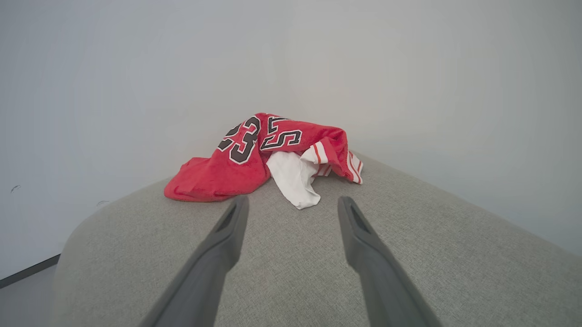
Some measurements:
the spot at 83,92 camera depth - 62.3 centimetres.
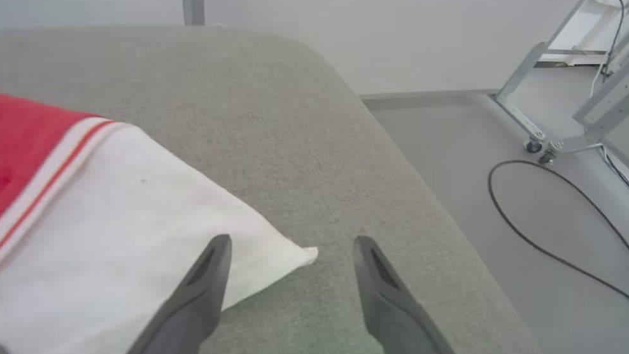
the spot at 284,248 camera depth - 15.8 centimetres.
